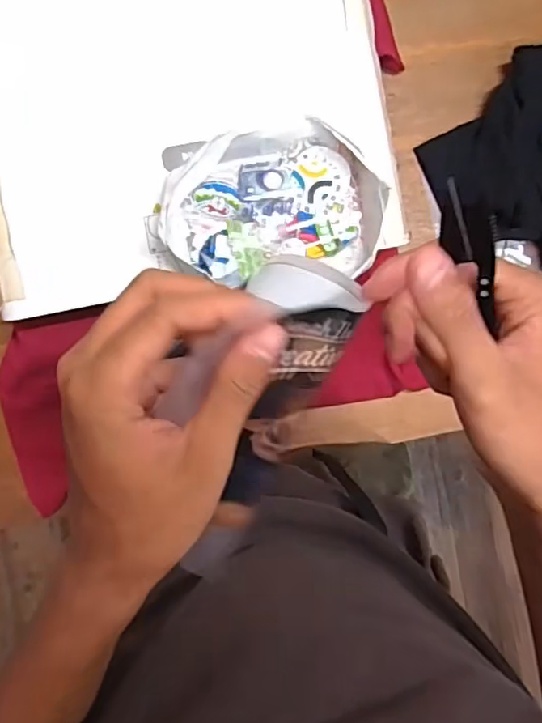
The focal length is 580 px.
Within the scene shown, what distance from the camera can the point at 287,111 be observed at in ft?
1.844

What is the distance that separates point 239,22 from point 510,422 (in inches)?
19.26

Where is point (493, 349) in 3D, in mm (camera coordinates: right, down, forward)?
(87, -5, 235)

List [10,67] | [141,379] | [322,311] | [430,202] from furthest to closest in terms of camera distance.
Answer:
[430,202]
[10,67]
[322,311]
[141,379]

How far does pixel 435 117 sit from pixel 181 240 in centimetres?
40.8

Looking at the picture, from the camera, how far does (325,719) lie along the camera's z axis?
10.24 inches

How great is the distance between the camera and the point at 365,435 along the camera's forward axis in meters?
0.734

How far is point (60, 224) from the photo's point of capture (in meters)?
0.550

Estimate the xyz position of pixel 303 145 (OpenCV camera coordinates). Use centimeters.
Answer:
(3.1, -20.3, 53.8)

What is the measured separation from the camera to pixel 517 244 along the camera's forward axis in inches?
29.90

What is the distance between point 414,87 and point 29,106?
1.548 ft

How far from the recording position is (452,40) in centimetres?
74.0

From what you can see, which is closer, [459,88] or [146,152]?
[146,152]

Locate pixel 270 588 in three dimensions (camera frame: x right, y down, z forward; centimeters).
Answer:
(-0.1, 12.9, 34.4)

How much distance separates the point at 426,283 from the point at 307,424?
21.30 inches

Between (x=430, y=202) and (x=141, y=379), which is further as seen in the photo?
(x=430, y=202)

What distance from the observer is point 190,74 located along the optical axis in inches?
21.95

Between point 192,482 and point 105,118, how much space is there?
44.3 centimetres

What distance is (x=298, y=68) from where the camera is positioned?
560mm

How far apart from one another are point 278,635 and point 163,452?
13.5cm

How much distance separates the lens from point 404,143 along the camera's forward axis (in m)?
0.742

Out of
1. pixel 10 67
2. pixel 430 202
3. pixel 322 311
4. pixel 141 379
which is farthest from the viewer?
pixel 430 202

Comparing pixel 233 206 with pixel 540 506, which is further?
pixel 233 206
